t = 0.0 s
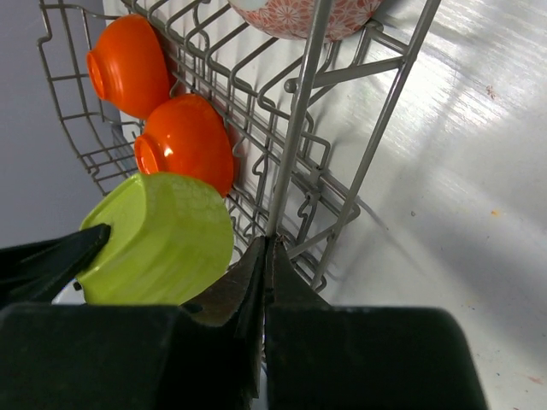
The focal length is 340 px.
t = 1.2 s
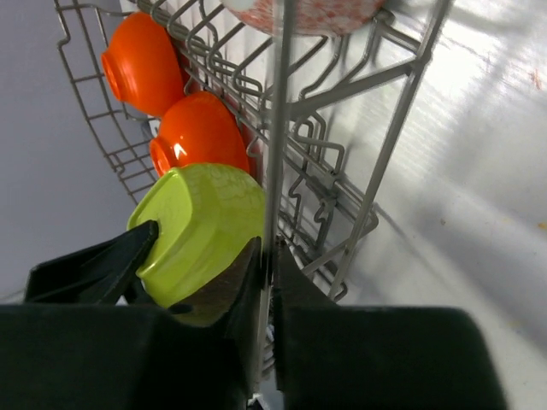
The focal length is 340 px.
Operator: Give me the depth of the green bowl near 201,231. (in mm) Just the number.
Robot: 185
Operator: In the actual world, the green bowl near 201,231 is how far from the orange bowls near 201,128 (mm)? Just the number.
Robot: 122
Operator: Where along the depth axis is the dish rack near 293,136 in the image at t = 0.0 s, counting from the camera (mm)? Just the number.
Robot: 107
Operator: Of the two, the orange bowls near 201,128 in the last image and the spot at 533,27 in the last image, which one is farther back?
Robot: orange bowls near 201,128 in the last image
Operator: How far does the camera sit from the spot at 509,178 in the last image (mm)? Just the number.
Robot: 131
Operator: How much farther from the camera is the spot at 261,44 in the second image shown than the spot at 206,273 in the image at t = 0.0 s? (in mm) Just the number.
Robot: 42
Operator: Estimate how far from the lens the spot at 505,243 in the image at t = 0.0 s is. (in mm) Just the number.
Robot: 159
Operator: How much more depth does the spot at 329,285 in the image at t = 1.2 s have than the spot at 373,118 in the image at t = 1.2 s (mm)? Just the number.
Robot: 108
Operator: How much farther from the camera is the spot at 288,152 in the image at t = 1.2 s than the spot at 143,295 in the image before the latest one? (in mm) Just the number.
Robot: 81
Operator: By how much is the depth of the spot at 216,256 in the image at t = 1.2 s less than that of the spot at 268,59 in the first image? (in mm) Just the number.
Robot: 53
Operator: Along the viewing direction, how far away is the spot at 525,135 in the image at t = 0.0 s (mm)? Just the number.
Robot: 137
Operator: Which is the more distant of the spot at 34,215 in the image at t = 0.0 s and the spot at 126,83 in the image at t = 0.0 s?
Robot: spot at 34,215 in the image at t = 0.0 s
